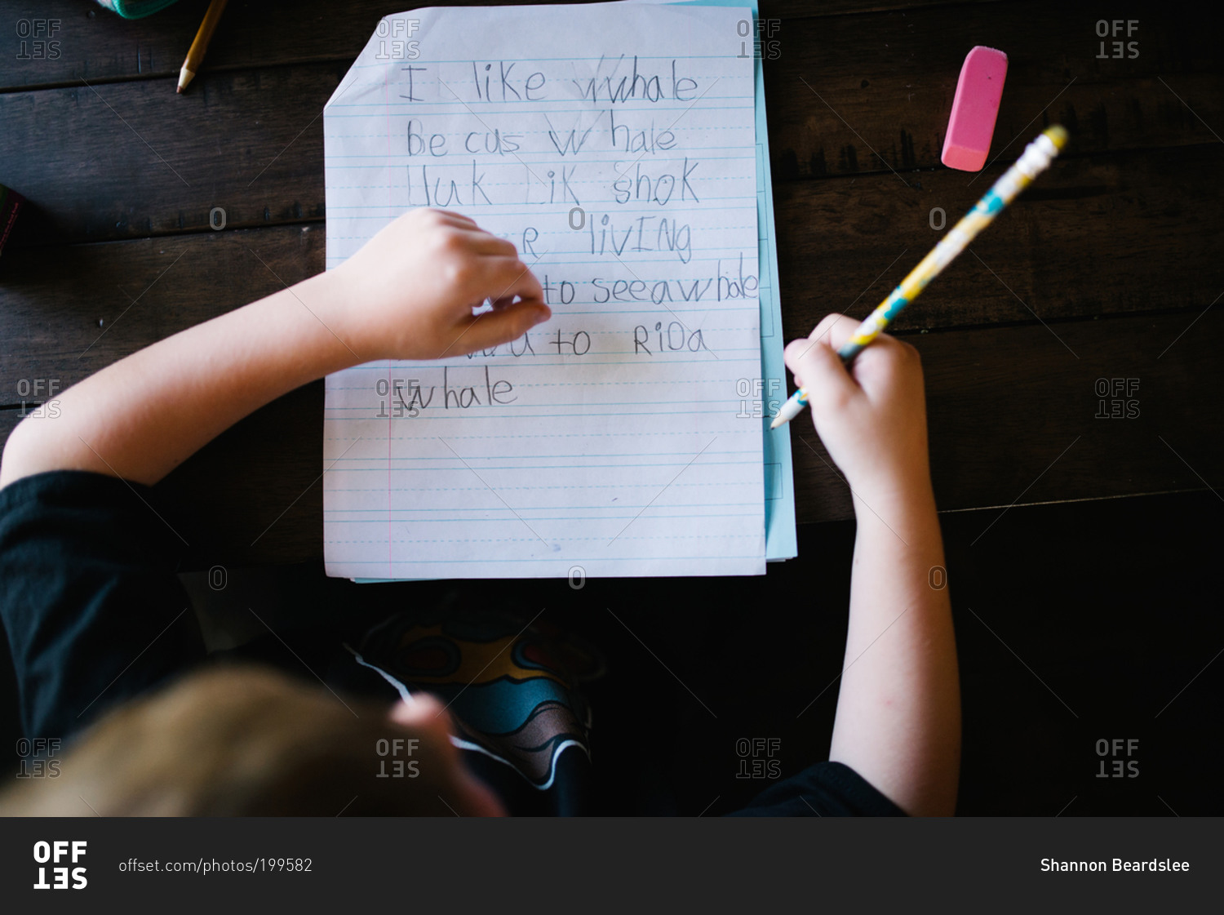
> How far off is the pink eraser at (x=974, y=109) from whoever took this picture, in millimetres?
417 millimetres
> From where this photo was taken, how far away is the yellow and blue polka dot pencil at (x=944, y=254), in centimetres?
33.9 centimetres
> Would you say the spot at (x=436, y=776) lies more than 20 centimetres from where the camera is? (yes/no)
yes
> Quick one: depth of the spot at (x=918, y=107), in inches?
16.8 inches
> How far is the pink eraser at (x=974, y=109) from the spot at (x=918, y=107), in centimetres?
2.7 centimetres
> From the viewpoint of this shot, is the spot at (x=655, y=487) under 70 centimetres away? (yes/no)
yes
